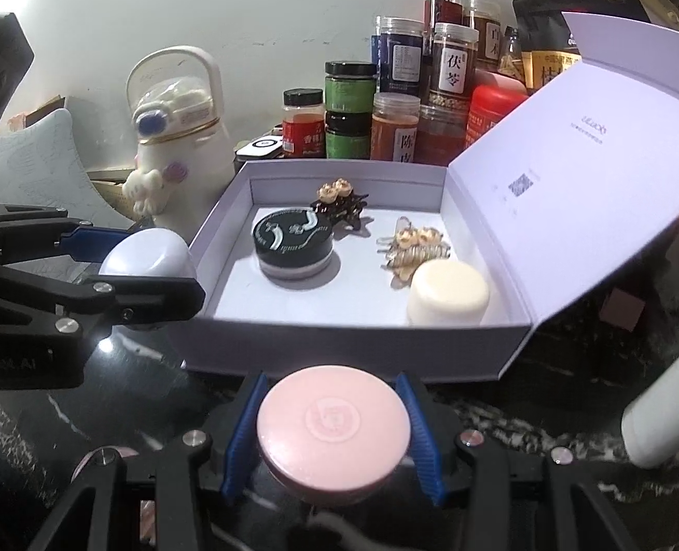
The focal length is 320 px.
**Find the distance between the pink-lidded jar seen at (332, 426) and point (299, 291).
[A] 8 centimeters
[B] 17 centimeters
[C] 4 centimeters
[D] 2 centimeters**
B

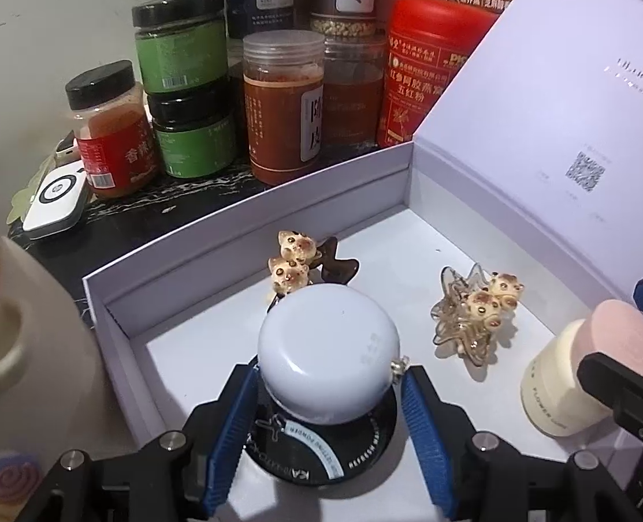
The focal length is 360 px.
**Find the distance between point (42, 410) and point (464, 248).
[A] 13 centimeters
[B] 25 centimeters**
B

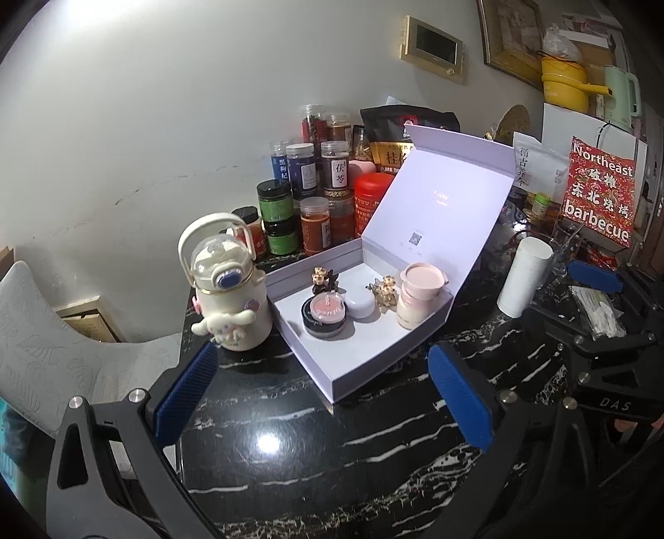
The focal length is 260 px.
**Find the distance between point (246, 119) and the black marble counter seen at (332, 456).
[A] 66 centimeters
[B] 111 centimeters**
A

